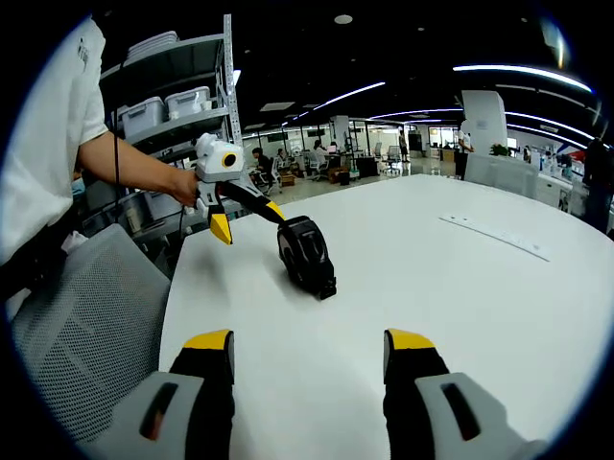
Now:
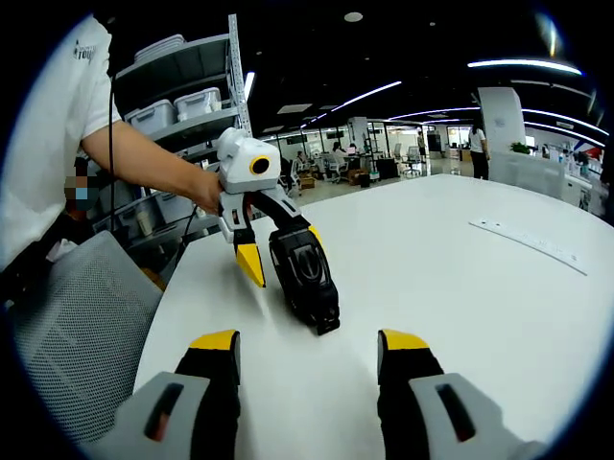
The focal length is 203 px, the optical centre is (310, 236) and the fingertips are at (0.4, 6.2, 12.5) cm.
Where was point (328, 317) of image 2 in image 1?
[328, 285]
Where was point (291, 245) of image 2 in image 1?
[299, 231]
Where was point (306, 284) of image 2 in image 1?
[311, 260]
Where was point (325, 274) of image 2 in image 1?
[324, 253]
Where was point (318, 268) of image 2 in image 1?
[320, 248]
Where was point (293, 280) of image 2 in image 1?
[301, 258]
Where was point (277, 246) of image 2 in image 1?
[287, 232]
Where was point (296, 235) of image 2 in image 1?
[304, 223]
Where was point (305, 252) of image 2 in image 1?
[311, 235]
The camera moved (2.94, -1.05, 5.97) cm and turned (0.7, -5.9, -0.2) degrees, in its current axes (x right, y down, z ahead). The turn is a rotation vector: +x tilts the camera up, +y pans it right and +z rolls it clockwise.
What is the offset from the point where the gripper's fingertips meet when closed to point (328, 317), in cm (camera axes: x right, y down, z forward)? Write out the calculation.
Same point in image 1: (328, 285)
Lens distortion: too large to triangulate
Estimated depth ≈ 17.4 cm
Right of the camera ≈ 1.7 cm
Down from the camera ≈ 7.4 cm
From the fingertips = (right, down, depth) - fingertips = (1.7, 7.4, 17.4) - (0.4, 6.2, 12.5) = (1.3, 1.2, 4.9) cm
Between the fingers? no
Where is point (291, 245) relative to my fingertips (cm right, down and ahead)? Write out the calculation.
Same point in image 1: (299, 231)
Lens distortion: small
Without the rotation = (299, 231) rotated by (-0.7, 5.9, 0.2) degrees = (320, 233)
Parallax in x = 320 - 291 = 29 px
Pixels from centre = 320 - 310 = 10 px
Depth = (focal length · move right - pixels from centre · move ahead) / parallax = (203 · 2.94 - 10 · 5.97) / 29 = (596.82 - 59.7) / 29 = 537.12 / 29 = 18.5 cm
Right of the camera = (x - centre x) · depth / focal length = (291 - 310) · 18.5 / 203 = -1.7 cm
Down from the camera = (y - centre y) · depth / focal length = (245 - 236) · 18.5 / 203 = 0.8 cm
From the fingertips = (right, down, depth) - fingertips = (-1.7, 0.8, 18.5) - (0.4, 6.2, 12.5) = (-2.1, -5.4, 6.0) cm
Between the fingers? no
